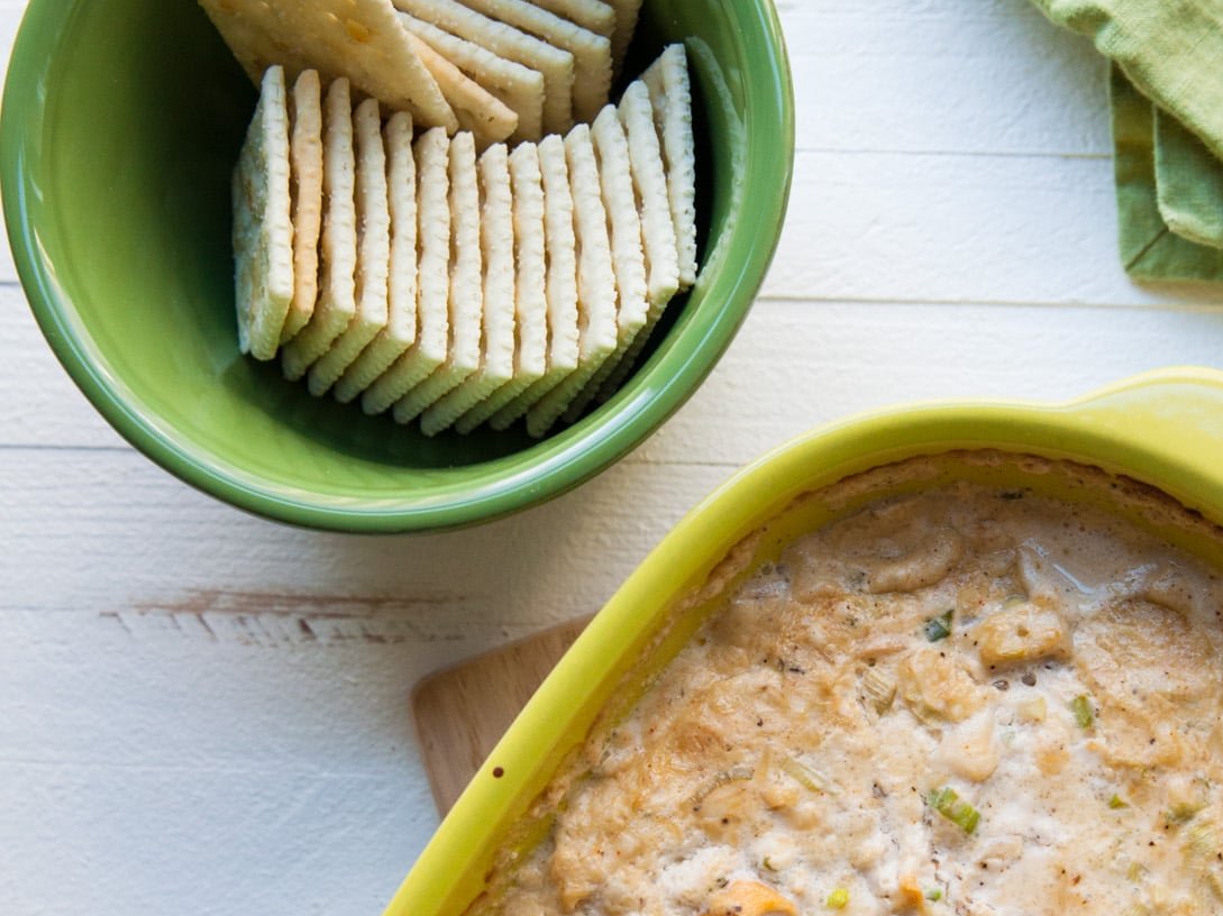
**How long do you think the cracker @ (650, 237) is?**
Roughly 50 millimetres.

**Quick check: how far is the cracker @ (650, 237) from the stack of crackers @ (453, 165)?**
Roughly 34 millimetres.

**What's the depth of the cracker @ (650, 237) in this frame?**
Roughly 439 millimetres.

